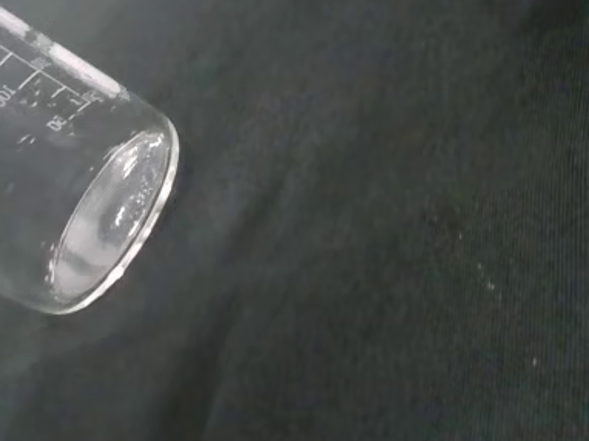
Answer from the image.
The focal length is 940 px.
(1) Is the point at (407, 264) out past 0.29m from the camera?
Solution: No.
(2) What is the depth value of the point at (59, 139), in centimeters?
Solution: 23.8cm.
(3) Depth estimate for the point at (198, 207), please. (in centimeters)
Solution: 23.3cm.
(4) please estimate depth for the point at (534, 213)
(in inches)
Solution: 5.7in.
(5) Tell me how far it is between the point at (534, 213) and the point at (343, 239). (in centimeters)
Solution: 4.5cm.
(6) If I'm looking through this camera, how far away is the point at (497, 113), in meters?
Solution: 0.163m.
